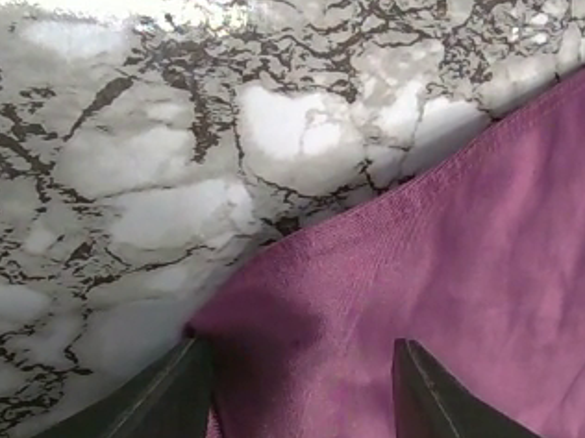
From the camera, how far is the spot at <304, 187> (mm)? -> Estimated at 164 millimetres.
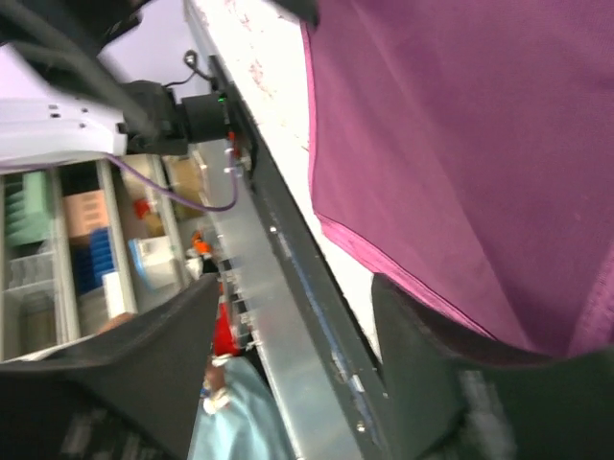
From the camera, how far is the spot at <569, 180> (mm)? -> Estimated at 123 millimetres.
